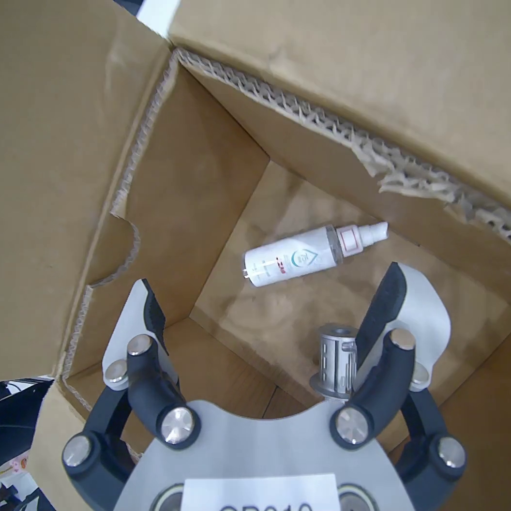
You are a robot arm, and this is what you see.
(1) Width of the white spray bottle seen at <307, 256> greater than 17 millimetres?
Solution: Yes
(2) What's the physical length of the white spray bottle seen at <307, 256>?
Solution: Looks like 140 millimetres.
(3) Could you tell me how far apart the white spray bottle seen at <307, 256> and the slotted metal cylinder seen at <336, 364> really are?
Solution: Roughly 99 millimetres.
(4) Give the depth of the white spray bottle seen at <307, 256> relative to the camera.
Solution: Close to 211 millimetres.
